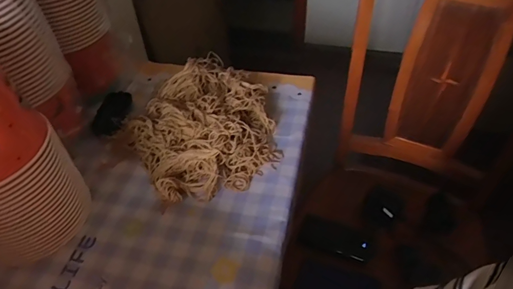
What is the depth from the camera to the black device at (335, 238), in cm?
84.9
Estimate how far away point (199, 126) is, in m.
0.632
